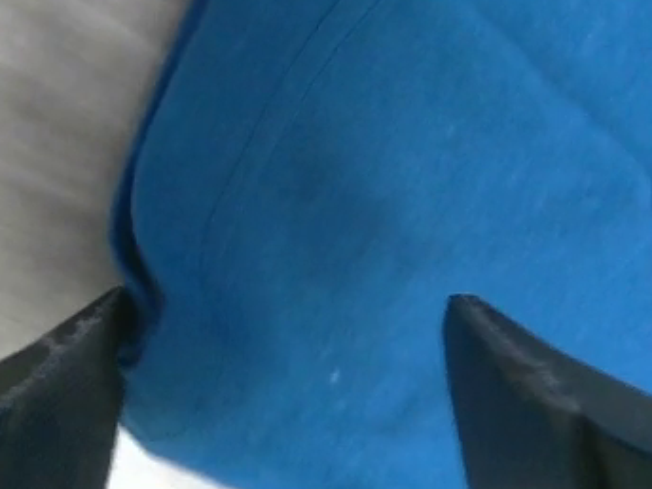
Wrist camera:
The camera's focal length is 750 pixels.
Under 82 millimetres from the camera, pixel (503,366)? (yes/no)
no
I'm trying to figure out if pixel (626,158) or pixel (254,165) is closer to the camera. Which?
pixel (254,165)
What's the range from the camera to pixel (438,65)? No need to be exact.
162 millimetres
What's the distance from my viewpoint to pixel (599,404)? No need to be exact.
91 millimetres
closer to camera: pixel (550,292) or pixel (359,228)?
pixel (359,228)
